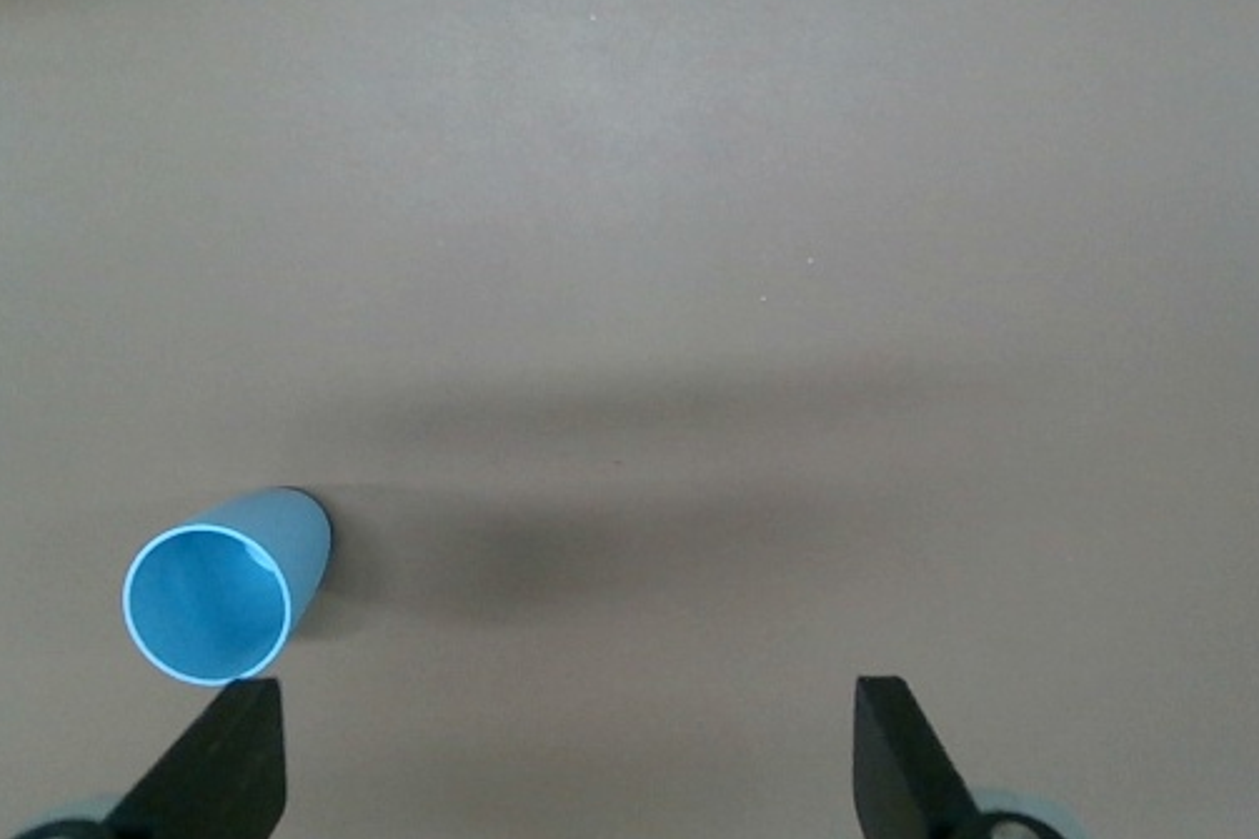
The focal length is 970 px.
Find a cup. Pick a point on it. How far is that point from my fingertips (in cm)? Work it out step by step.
Where the fingertips would meet: pixel (572, 698), depth ≈ 16.4 cm
Cup: pixel (221, 584), depth ≈ 52.1 cm
Forward = object depth - fingertip depth = 52.1 - 16.4 = 35.7 cm
Right of the fingertips ≈ -21.2 cm
Down from the fingertips ≈ 7.4 cm
Total distance = √(forward² + right² + down²) = √(35.7² + (-21.2)² + 7.4²) = 42.2 cm
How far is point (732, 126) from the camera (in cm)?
52.5
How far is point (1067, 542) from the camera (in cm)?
56.4
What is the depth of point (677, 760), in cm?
58.3
